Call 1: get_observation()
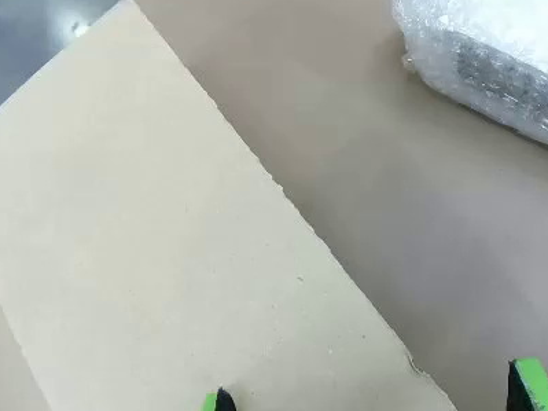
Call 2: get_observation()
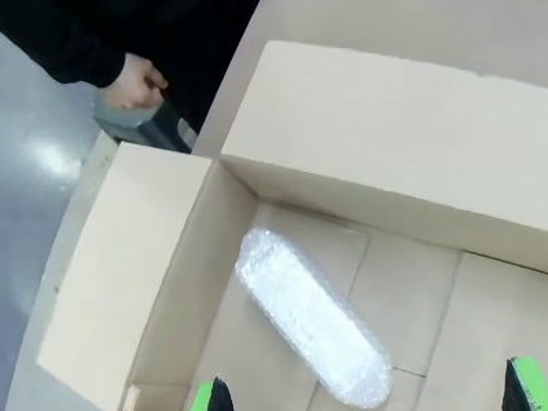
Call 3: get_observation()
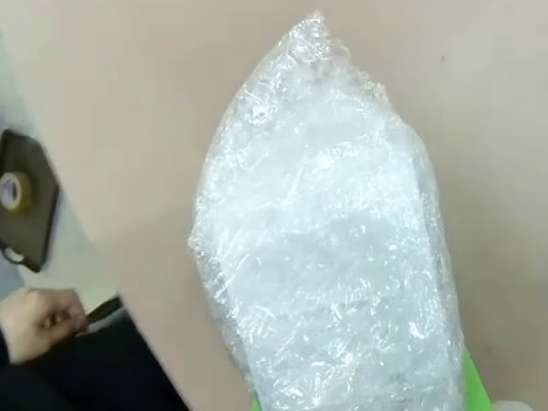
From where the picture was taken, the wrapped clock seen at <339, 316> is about 102 mm away.
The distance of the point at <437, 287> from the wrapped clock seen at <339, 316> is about 22 mm.
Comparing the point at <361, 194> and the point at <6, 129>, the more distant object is the point at <6, 129>.
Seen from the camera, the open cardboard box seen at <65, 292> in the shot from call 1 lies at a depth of 171 mm.
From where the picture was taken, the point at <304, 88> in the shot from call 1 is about 275 mm away.
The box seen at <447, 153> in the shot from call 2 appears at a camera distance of 370 mm.
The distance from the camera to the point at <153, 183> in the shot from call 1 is 163 mm.
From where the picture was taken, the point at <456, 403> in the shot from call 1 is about 217 mm away.
